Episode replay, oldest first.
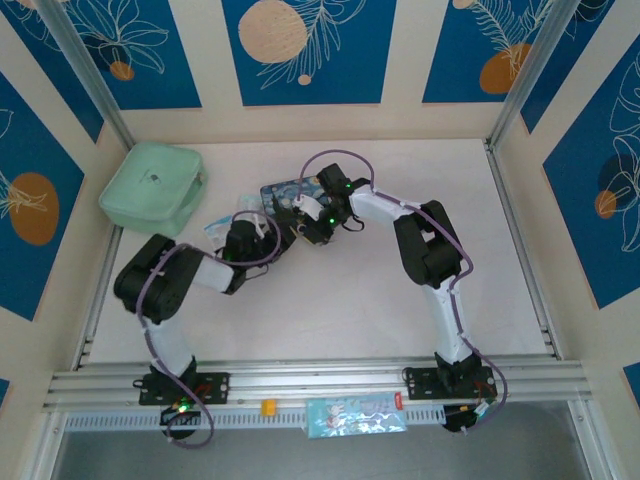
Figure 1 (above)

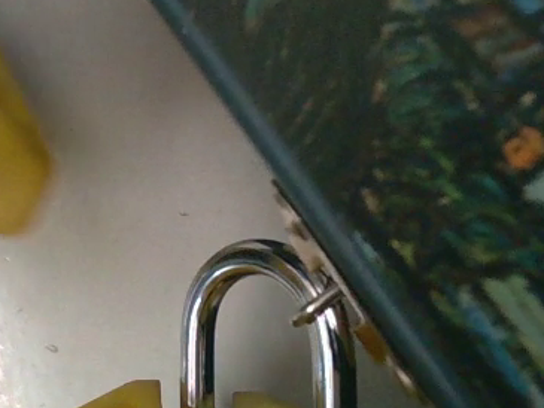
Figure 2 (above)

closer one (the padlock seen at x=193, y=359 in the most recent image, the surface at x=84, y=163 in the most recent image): the padlock seen at x=193, y=359 in the most recent image
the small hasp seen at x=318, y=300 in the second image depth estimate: 2.7 inches
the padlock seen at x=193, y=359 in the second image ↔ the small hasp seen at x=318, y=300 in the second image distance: 0.9 inches
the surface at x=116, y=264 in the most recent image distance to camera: 4.6 inches
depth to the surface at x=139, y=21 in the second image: 4.9 inches
